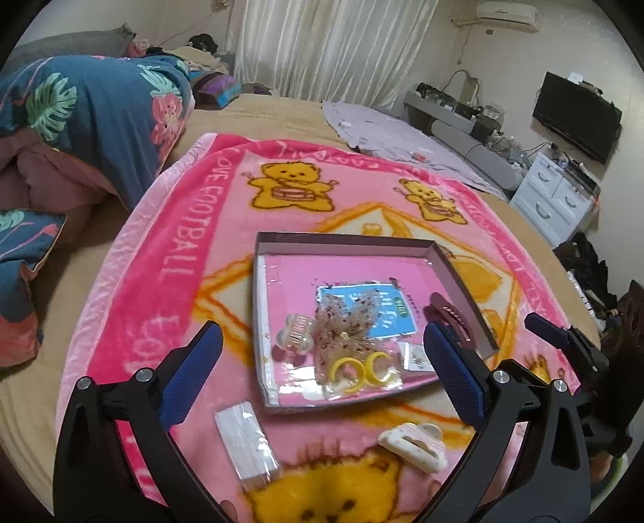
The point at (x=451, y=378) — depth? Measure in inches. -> 3.1 inches
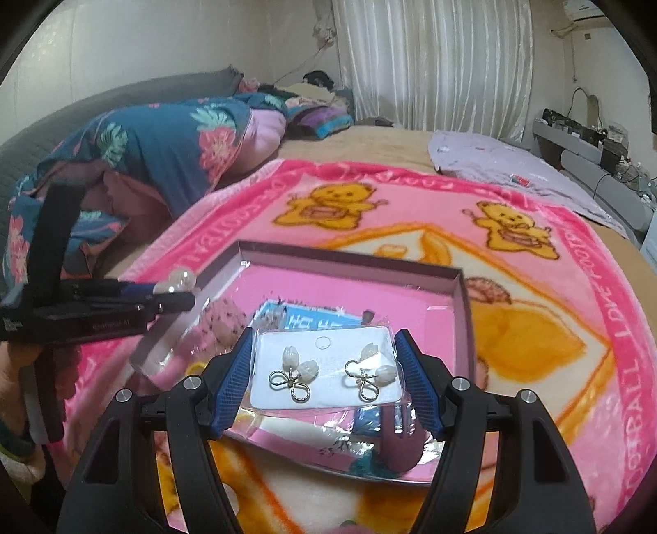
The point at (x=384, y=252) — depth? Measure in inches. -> 14.0 inches
